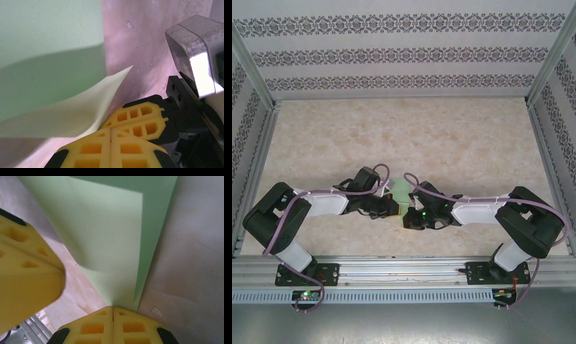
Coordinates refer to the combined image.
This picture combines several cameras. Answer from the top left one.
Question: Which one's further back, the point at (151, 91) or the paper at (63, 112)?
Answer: point at (151, 91)

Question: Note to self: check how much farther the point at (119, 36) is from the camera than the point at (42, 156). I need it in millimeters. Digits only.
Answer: 29

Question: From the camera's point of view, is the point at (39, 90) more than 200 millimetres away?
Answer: no

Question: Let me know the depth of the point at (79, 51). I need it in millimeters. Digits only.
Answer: 94

